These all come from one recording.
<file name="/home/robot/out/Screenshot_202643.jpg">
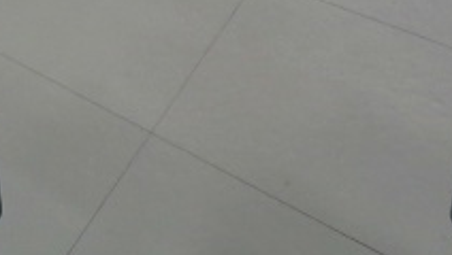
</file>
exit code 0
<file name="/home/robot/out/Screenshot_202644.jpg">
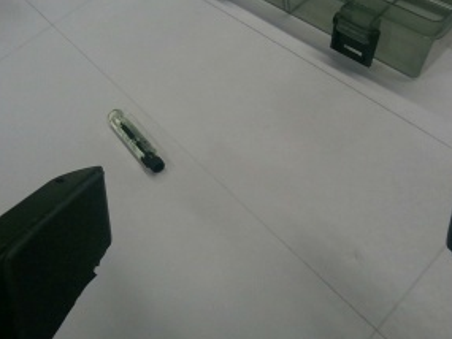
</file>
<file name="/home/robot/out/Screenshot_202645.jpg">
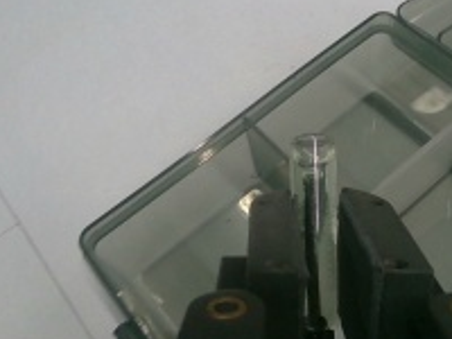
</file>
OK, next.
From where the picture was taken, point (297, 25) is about 9 inches away.
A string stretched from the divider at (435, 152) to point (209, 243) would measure 3 inches.
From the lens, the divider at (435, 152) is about 6 inches away.
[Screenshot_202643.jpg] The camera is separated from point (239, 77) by 8 inches.
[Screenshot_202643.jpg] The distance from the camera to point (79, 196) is 7 inches.
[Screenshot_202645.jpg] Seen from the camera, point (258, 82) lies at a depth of 9 inches.
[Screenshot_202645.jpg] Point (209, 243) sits 7 inches from the camera.
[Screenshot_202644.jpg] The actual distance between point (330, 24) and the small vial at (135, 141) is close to 5 inches.
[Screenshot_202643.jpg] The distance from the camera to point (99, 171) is 7 inches.
